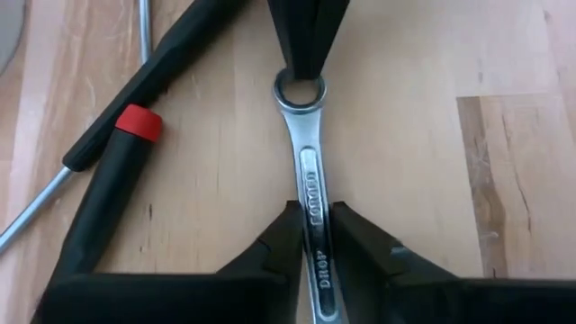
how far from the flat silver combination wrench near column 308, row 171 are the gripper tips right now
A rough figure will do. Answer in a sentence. Distance is 19 mm.
